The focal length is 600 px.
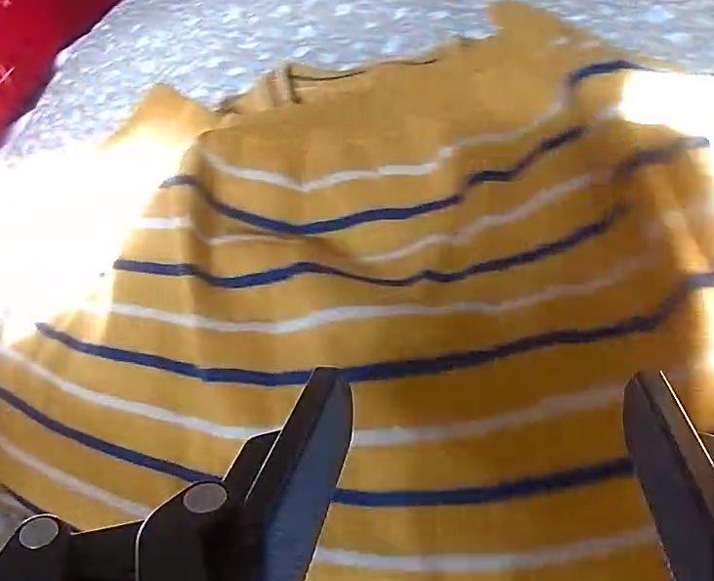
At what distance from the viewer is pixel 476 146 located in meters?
0.23

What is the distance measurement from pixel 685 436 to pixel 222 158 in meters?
0.25

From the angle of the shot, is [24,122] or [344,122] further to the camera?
[24,122]

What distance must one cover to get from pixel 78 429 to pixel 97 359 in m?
0.03

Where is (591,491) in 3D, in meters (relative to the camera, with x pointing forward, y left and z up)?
(0.157, -0.064, -0.060)

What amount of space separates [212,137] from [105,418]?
143 mm

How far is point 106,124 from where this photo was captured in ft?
1.58

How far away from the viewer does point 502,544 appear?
0.16 metres

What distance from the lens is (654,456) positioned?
3.57 inches

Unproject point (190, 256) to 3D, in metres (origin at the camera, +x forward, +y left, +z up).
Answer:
(0.254, 0.072, 0.013)

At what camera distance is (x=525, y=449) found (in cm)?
17.0

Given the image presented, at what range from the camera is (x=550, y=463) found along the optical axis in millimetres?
166

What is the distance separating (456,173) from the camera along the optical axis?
23.4 cm

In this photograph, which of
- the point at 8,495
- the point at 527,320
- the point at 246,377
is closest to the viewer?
the point at 527,320

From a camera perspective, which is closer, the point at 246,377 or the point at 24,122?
the point at 246,377

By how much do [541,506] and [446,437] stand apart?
3.6cm

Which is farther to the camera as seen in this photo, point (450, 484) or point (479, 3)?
point (479, 3)

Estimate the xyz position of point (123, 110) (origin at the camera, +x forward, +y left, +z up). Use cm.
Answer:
(48.4, 21.1, 14.9)

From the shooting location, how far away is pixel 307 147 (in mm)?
275

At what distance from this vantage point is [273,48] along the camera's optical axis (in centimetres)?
43.7

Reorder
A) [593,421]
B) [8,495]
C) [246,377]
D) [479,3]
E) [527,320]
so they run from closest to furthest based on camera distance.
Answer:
[593,421], [527,320], [246,377], [8,495], [479,3]

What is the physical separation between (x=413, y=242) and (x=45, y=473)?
197mm

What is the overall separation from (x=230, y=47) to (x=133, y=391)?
1.094 feet
